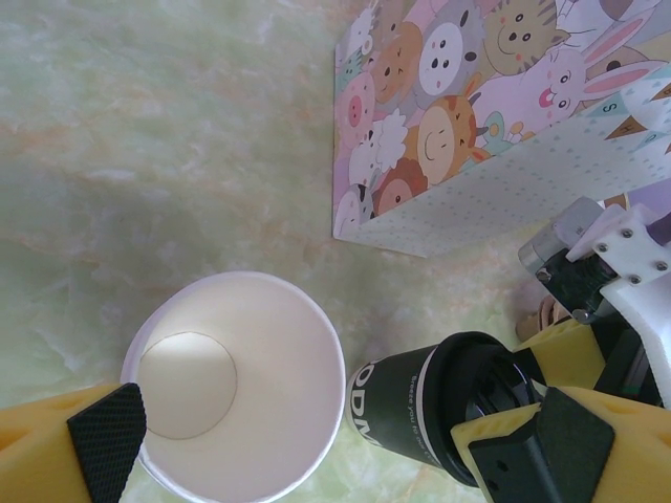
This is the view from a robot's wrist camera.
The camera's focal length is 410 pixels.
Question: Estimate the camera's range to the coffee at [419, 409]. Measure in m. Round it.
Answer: ~0.24 m

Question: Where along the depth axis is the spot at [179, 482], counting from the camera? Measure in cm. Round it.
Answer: ~14 cm

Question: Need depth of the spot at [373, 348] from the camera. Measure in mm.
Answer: ~349 mm

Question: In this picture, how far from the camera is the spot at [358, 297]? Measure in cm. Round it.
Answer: ~35 cm

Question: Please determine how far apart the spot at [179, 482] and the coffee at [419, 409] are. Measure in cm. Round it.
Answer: ~14 cm

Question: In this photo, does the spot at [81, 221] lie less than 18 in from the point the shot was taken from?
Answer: yes

